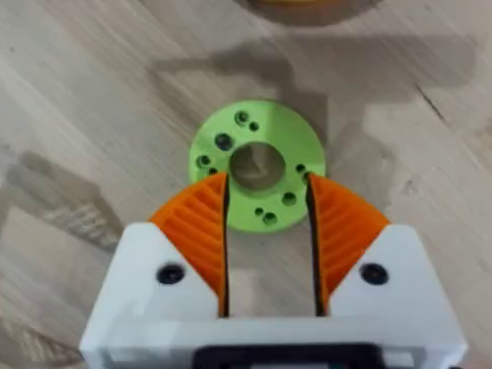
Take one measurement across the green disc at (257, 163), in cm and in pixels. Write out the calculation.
Actual size ≈ 8.8 cm
Edges: (215, 113), (303, 216)
Apparent size = √((303 − 215)² + (216 − 113)²) = 135 px
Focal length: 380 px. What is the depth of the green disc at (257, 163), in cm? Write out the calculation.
Depth = focal length × actual size ÷ apparent size = 380 × 8.8 ÷ 135 = 24.8 cm
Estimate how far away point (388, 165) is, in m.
0.258
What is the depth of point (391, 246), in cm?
13.6
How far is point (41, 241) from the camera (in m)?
0.280
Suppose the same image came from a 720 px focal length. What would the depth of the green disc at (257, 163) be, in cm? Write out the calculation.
Depth = focal length × actual size ÷ apparent size = 720 × 8.8 ÷ 135 = 46.9 cm
